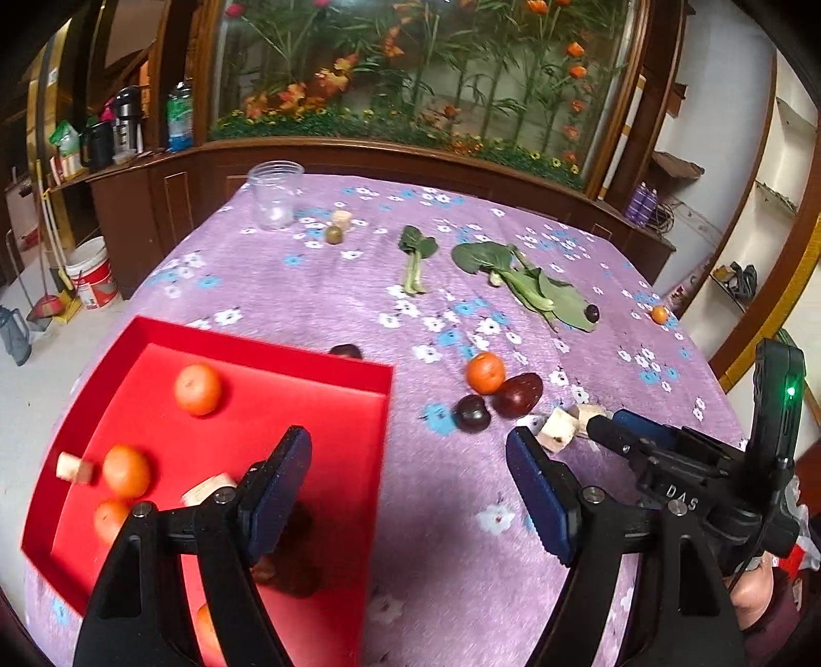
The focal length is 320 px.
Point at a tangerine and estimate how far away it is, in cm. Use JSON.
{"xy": [485, 372], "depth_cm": 24.2}
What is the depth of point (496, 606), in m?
0.14
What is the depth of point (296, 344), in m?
0.26
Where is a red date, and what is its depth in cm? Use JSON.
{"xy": [519, 394], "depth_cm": 23.0}
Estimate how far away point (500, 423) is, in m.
0.24
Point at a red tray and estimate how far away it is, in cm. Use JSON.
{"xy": [267, 354], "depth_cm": 21.6}
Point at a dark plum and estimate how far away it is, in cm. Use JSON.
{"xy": [471, 413], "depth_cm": 22.1}
